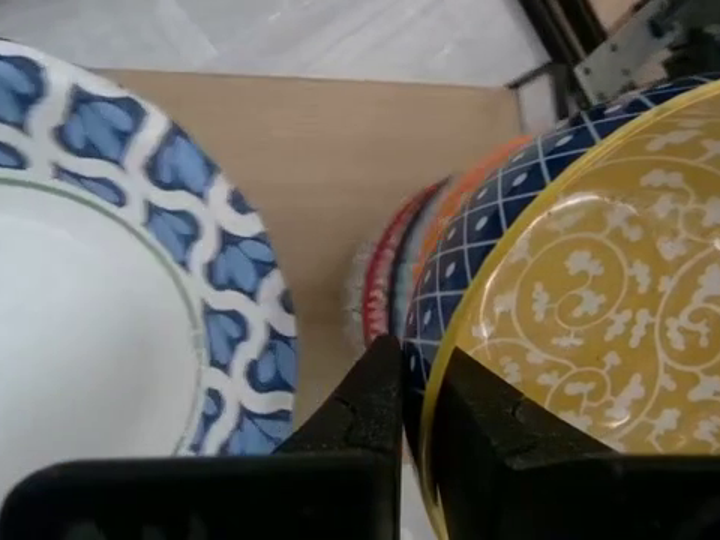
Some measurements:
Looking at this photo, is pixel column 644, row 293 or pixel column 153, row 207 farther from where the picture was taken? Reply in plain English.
It would be pixel column 153, row 207.

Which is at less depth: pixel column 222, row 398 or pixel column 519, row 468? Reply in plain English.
Pixel column 519, row 468, it seems.

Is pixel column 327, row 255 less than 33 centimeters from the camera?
yep

